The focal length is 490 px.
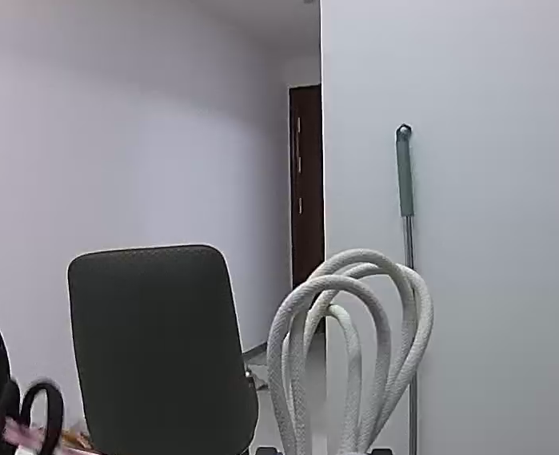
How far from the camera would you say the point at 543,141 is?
3.633 ft

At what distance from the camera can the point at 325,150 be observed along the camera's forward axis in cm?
135.1

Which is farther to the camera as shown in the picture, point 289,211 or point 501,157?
point 289,211

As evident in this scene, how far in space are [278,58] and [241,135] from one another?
41.56 inches

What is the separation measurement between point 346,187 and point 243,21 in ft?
8.574

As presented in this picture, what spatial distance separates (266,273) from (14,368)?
2.384m

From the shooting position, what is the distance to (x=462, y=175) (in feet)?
3.926

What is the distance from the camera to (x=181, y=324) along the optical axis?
995 millimetres

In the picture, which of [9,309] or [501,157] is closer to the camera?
[501,157]

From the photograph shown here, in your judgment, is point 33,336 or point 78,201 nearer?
point 33,336

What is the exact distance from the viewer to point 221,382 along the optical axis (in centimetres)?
106.3

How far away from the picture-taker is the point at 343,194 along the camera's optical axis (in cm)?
132.9

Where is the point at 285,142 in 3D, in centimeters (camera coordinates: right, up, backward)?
(4.9, 74.9, -431.0)

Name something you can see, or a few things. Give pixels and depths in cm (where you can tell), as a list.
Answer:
- mop (409,243): 123.4 cm
- coiled white cable (346,361)
- dark chair (157,352): 98.9 cm
- hair ties (29,421)

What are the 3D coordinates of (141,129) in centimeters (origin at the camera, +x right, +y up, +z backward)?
(-74.6, 55.4, -258.1)

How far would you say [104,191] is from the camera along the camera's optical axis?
7.626 feet

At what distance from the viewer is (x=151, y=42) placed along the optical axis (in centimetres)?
263.7

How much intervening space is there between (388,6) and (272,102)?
9.380 ft
